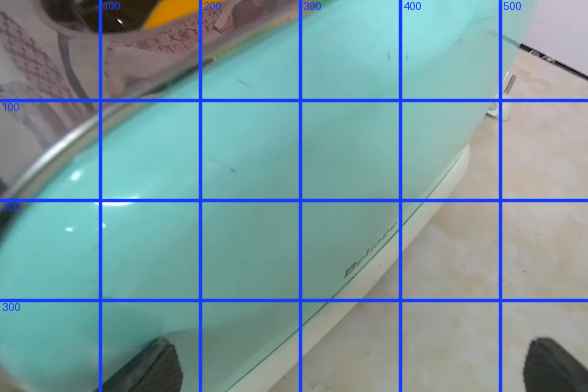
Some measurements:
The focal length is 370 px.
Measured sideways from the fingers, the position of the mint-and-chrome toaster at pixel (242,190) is 25 millimetres to the left.
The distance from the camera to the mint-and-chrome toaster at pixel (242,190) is 89 millimetres.
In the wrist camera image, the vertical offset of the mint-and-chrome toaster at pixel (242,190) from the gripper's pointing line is 41 millimetres up.
